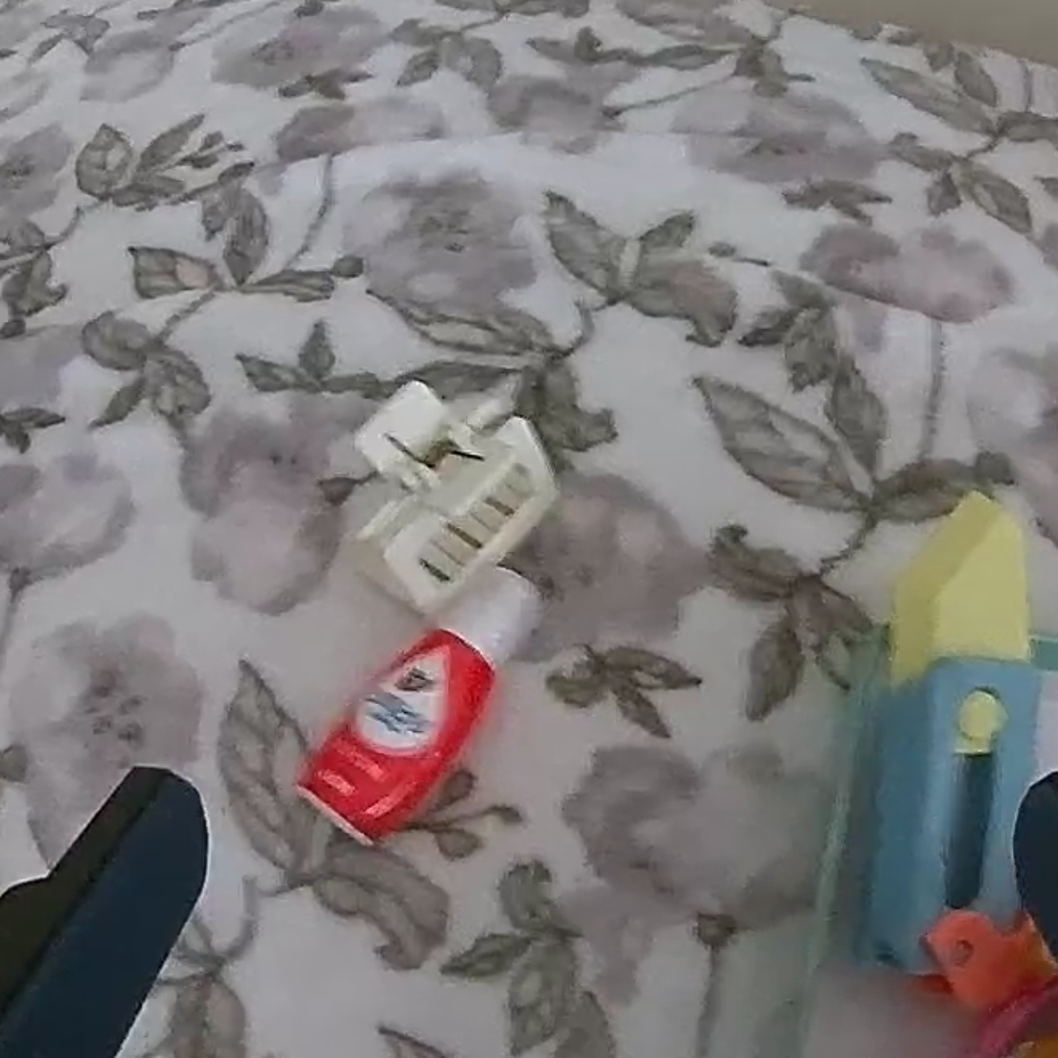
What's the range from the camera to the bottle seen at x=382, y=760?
Somewhere near 0.215 m.
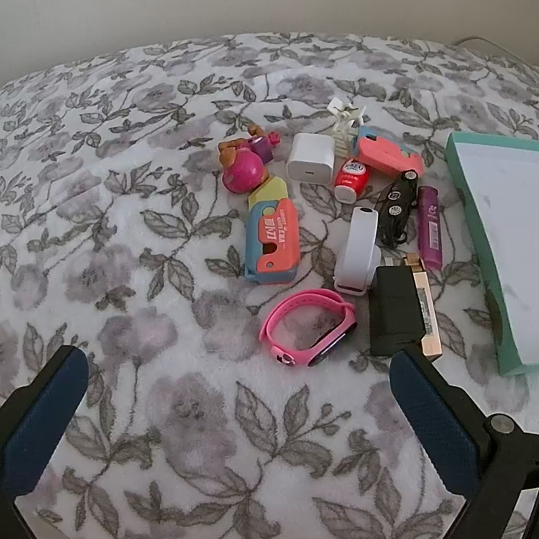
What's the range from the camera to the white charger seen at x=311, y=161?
Somewhere near 0.303 m.
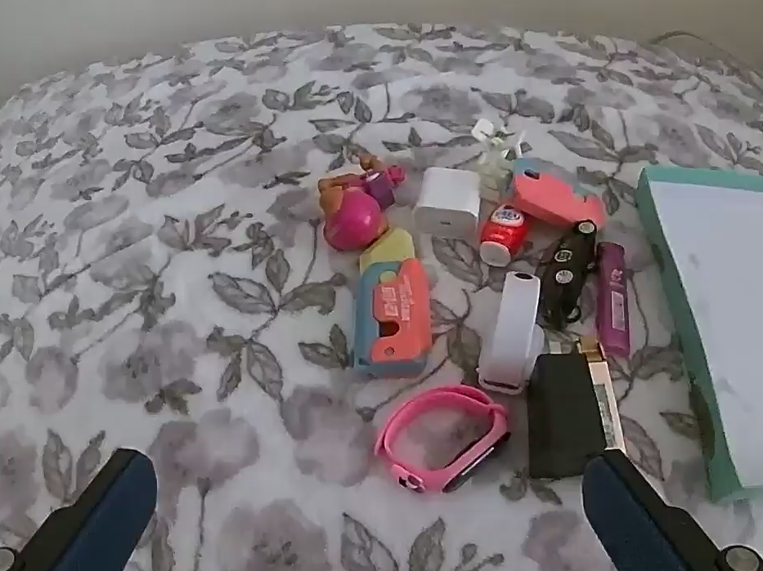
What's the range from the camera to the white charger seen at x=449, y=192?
Somewhere near 0.321 m.
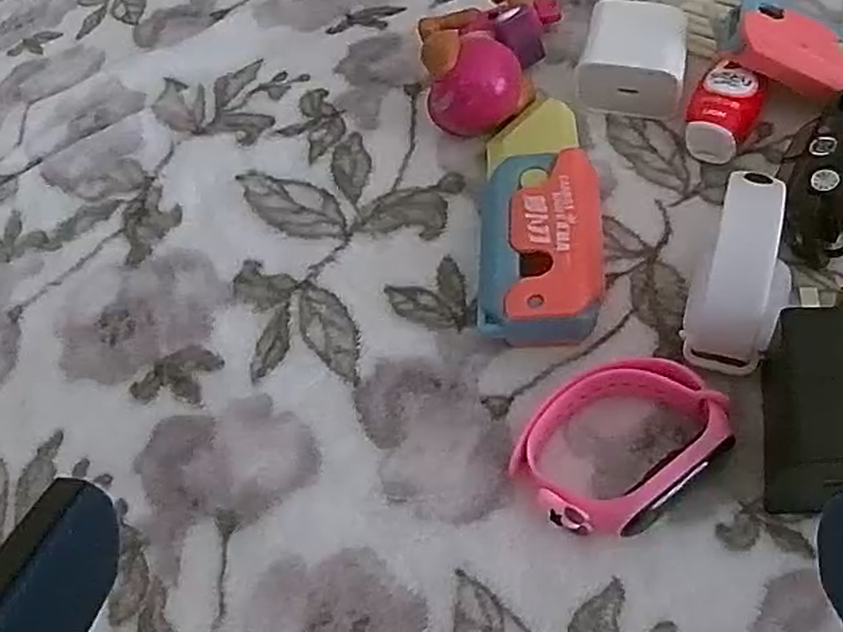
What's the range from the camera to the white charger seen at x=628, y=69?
Somewhere near 0.308 m.
